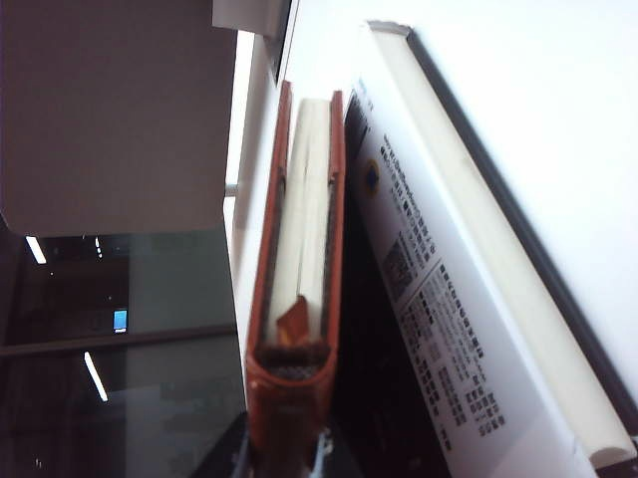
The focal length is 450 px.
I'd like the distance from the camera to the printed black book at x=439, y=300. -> around 13.8 cm
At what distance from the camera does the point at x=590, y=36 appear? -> around 11.0 cm
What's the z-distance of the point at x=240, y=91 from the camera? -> around 60.4 cm
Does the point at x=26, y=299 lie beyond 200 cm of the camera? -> yes
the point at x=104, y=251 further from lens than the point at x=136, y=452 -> yes
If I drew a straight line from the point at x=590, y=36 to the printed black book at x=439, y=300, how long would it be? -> around 7.9 cm
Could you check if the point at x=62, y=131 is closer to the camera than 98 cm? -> yes
